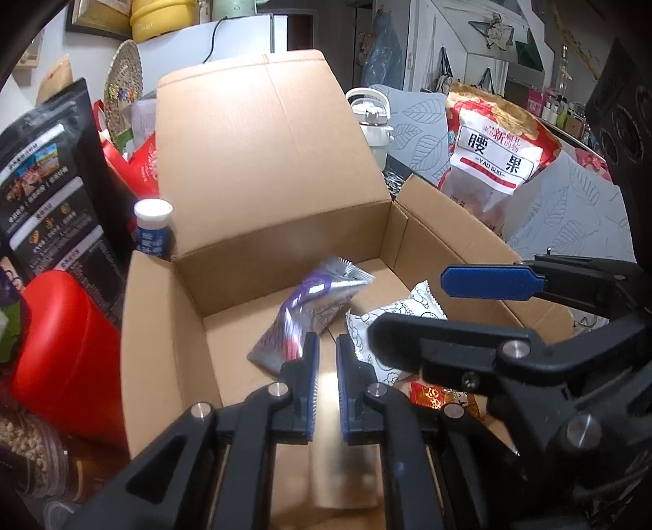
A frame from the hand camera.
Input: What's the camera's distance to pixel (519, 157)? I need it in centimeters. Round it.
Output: 22 centimeters
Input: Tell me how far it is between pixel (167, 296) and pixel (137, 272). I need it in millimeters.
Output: 30 millimeters
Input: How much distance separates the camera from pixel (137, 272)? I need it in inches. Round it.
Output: 6 inches
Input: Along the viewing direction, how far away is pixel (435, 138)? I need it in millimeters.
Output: 538 millimeters
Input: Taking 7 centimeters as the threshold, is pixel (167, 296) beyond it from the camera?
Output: Yes
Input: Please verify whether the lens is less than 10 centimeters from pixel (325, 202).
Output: No
